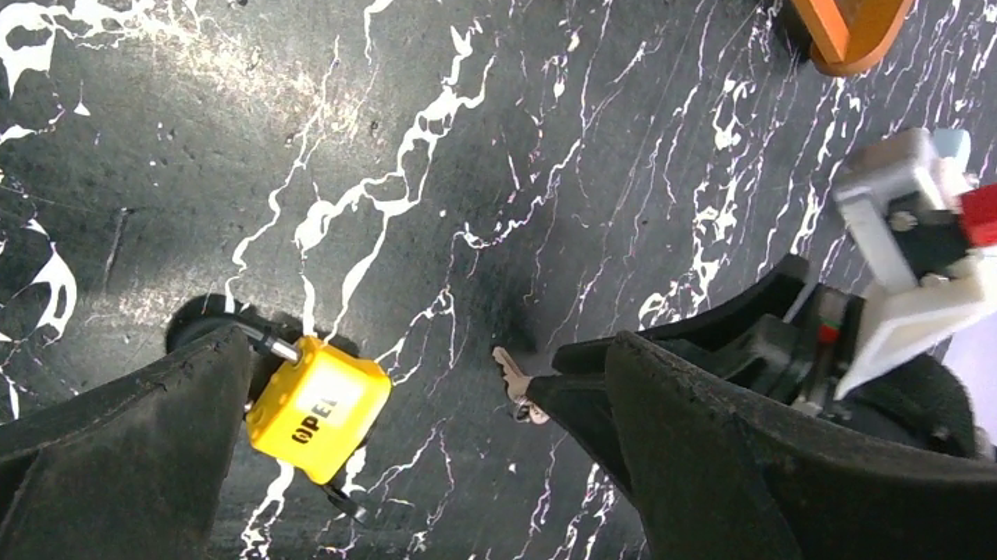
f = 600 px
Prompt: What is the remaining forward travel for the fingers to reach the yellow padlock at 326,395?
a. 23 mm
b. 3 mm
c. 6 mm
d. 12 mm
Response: a.

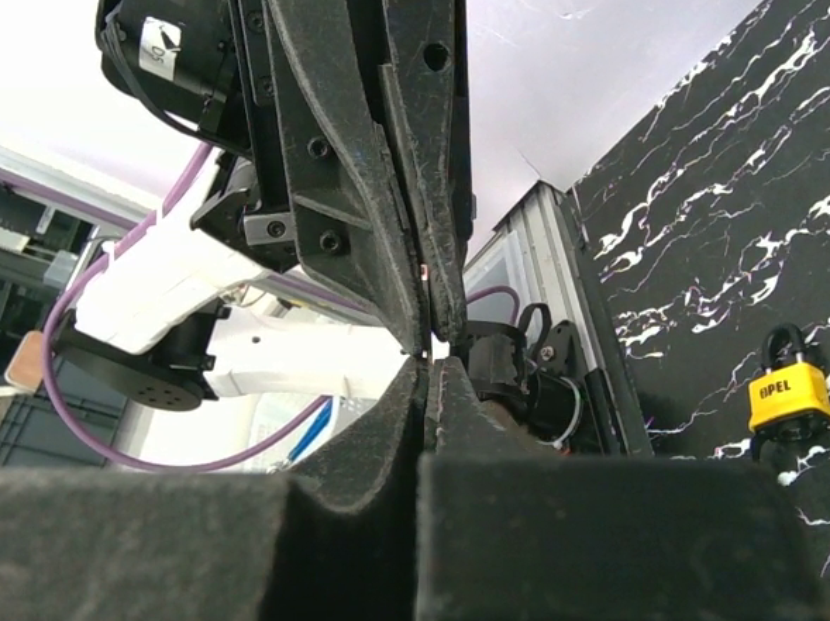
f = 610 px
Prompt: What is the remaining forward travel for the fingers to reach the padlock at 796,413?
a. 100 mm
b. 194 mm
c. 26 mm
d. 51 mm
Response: a.

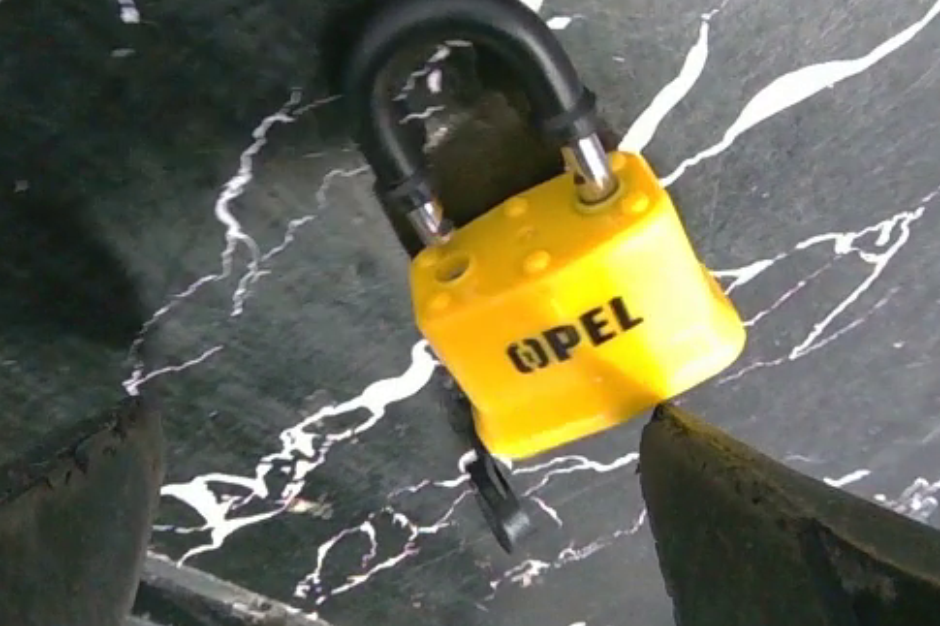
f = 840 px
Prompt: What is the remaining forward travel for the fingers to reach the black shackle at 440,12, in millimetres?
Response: 25 mm

